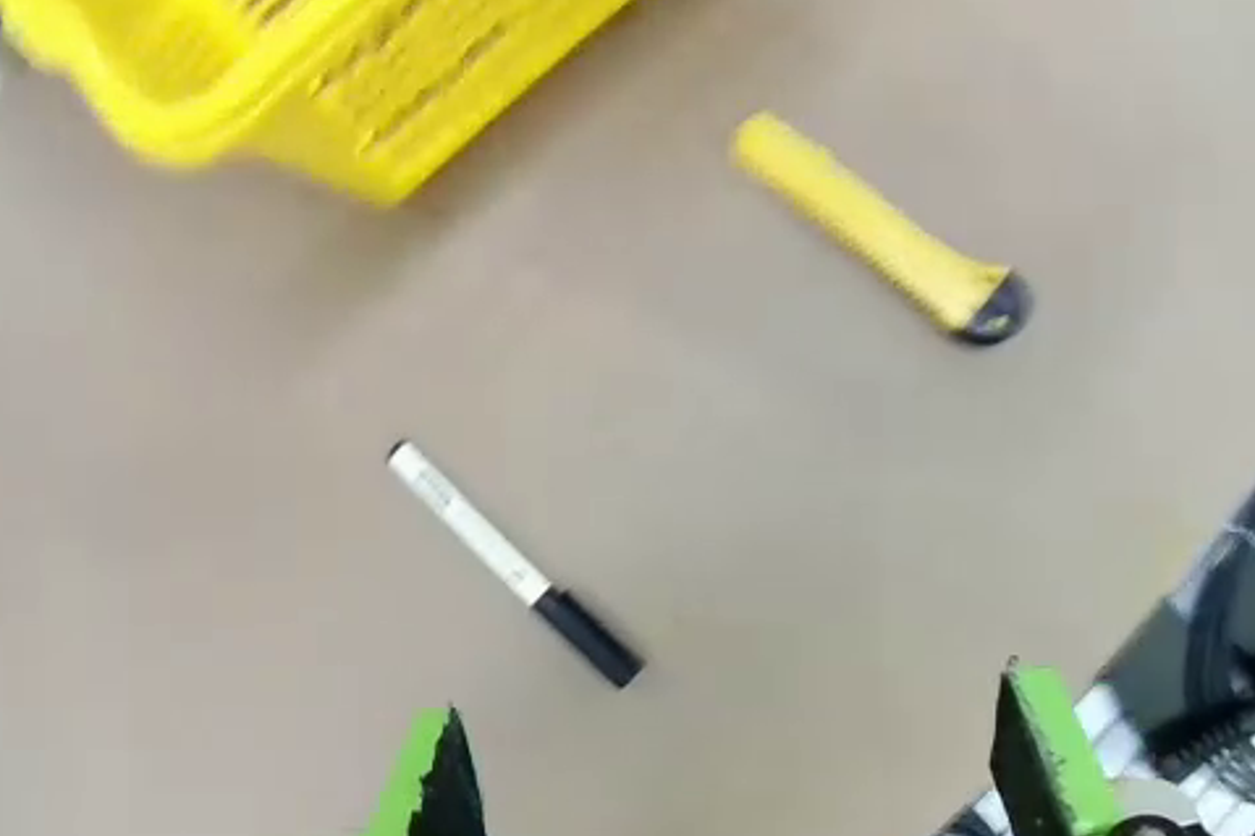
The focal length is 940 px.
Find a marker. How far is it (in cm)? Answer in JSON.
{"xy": [512, 567], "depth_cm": 38.3}
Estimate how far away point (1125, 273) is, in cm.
39.7
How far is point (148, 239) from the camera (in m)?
0.397
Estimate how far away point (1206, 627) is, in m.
0.519
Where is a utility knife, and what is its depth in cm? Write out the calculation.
Position in the image: (876, 226)
Opposite edges: (734, 139), (1019, 329)
Size in pixels = √((1019 − 734)² + (329 − 139)²) = 343 px
Physical size ≈ 14.8 cm
Distance = focal length × physical size ÷ size in pixels = 940 × 14.8 ÷ 343 = 40.6 cm
